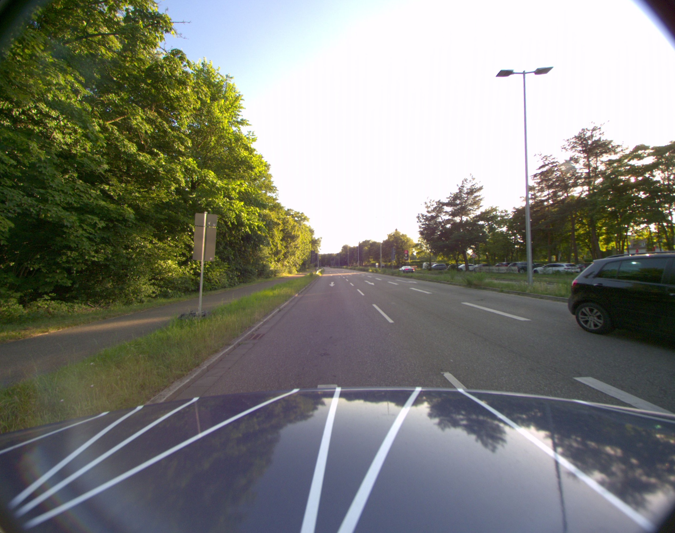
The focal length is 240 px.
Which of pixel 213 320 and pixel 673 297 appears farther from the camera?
pixel 213 320

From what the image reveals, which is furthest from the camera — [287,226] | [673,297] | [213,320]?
[287,226]

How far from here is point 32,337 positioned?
5242 mm

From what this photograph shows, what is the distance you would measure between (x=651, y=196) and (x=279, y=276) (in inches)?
1811

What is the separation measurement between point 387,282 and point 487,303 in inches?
487

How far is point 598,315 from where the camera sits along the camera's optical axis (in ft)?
15.2

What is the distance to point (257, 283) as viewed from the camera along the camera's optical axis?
21564mm

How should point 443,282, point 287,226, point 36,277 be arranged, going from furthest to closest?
point 287,226 > point 443,282 > point 36,277

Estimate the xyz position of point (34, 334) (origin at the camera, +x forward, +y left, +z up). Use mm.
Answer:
(5432, 6970, -1499)

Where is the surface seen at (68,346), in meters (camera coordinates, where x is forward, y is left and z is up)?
(4.91, 5.59, -1.60)

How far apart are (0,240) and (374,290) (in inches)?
569

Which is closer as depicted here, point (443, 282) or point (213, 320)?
point (213, 320)

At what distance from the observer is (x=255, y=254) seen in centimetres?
2422

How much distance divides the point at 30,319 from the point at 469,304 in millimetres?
13299

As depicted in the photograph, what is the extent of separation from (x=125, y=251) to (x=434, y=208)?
126 feet

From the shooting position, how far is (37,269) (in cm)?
679

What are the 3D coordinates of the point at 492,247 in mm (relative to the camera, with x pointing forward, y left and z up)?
(59379, -38369, 5511)

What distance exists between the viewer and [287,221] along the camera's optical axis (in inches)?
1424

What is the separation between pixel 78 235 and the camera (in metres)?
7.39

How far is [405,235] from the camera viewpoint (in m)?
78.8

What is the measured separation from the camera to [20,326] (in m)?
5.81

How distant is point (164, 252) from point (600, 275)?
13773 millimetres
